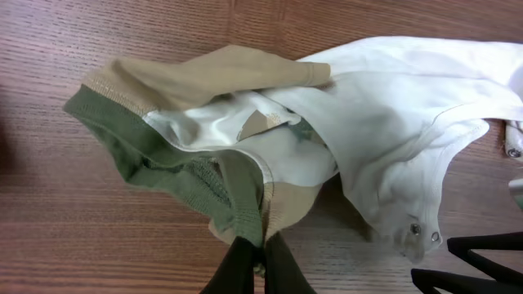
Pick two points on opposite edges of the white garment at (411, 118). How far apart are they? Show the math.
Real size: about 18.3 cm
Edges: (341, 176), (502, 43)
Apparent size = sqrt((502 - 341)^2 + (176 - 43)^2) = 209 px
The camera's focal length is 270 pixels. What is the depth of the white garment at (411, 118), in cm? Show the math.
Depth = focal length * real size / apparent size = 270 * 18.3 / 209 = 23.6 cm
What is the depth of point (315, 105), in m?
0.207
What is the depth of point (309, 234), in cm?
23.2
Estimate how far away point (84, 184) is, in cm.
19.3
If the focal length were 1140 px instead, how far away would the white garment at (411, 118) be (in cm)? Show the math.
Depth = focal length * real size / apparent size = 1140 * 18.3 / 209 = 99.8 cm
